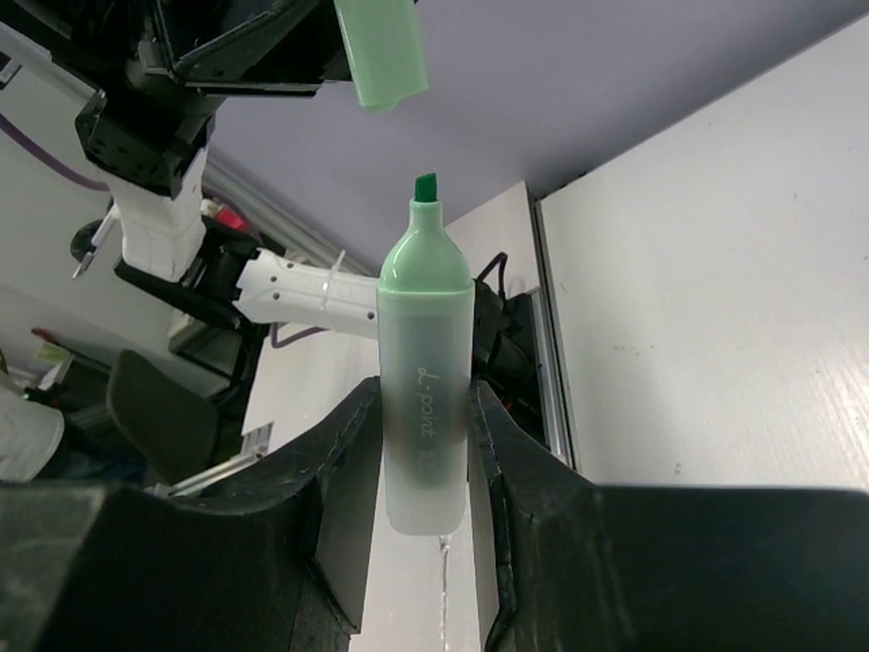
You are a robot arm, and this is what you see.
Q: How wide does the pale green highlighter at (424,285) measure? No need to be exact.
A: 2 centimeters.
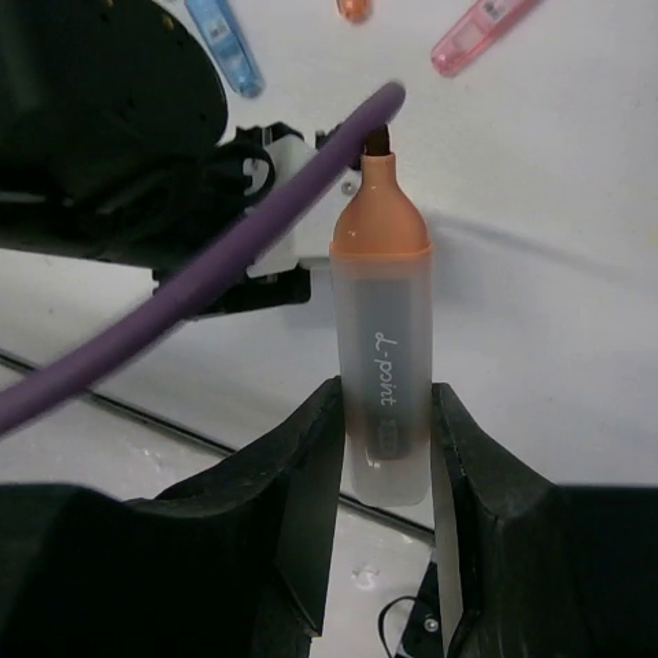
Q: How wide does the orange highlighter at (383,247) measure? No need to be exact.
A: 2 centimeters.
